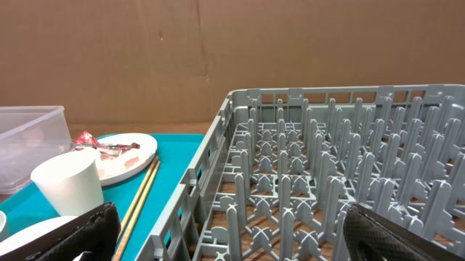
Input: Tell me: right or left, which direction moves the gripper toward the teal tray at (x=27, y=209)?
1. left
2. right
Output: 1
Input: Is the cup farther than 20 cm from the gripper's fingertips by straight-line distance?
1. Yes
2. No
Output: 1
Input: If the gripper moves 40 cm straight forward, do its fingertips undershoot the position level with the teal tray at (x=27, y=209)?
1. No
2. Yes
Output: 1
